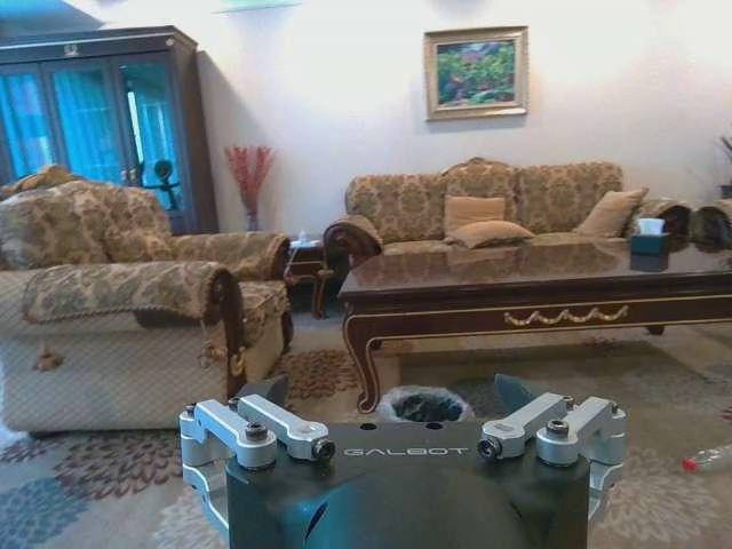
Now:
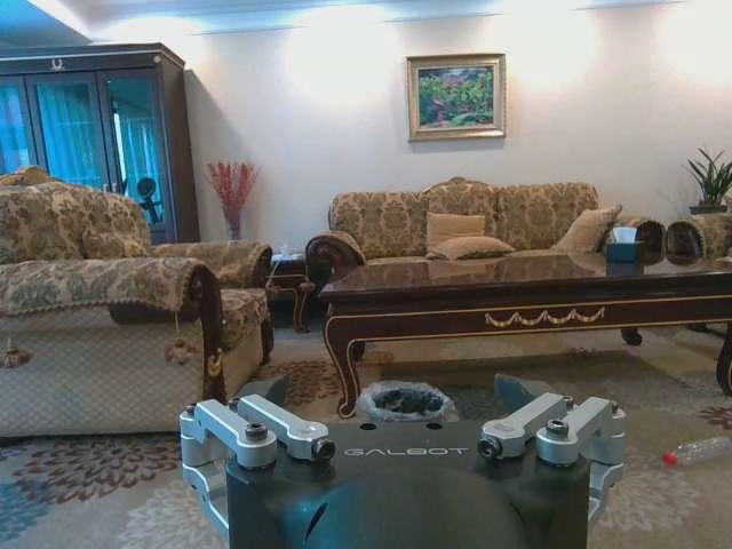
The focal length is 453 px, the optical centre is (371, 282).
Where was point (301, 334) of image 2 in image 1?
[320, 320]
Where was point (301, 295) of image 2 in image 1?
[319, 282]
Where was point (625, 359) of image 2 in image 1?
[646, 351]
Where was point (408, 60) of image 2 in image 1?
[427, 35]
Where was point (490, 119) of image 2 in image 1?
[511, 96]
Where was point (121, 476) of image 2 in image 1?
[153, 472]
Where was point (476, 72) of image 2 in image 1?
[497, 46]
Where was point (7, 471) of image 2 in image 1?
[47, 466]
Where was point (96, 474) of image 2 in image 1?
[129, 469]
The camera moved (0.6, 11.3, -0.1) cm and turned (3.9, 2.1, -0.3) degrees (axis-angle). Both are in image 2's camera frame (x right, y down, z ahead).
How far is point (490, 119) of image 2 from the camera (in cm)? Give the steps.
In image 1: (511, 96)
Lens distortion: small
Corrected for the turn = (511, 96) rotated by (-3.9, -2.1, 0.3) degrees = (491, 133)
Shift in y = 133 − 119 = 14 px
Pixels from centre = 133 − 282 = -149 px
Depth = (focal length × move down − pixels from centre × move ahead) / shift = (453 × 11.3 − (-149) × (-0.1)) / 14 = (5118.9 − 14.9) / 14 = 5104 / 14 = 364.6 cm
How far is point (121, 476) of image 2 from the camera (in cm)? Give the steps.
In image 1: (153, 472)
Lens distortion: small
Corrected for the turn = (153, 472) rotated by (-3.9, -2.1, 0.3) degrees = (124, 512)
Shift in y = 512 − 476 = 36 px
Pixels from centre = 512 − 282 = 230 px
Depth = (focal length × move down − pixels from centre × move ahead) / shift = (453 × 11.3 − 230 × (-0.1)) / 36 = (5118.9 − (-23)) / 36 = 5141.9 / 36 = 142.8 cm
